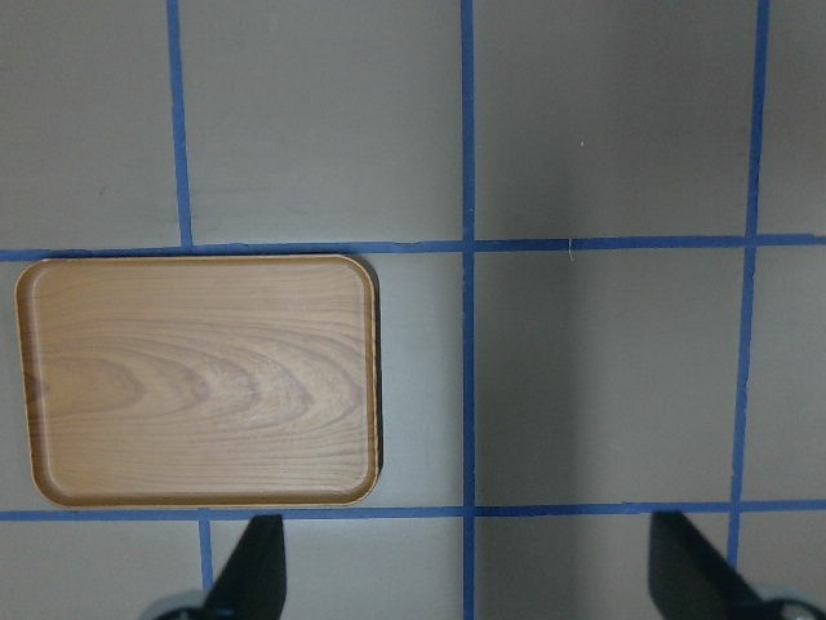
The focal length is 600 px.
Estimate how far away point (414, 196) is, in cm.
50.8
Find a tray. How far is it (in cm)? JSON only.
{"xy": [201, 382], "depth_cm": 52.8}
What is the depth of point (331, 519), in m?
0.54
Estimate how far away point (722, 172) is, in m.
0.50
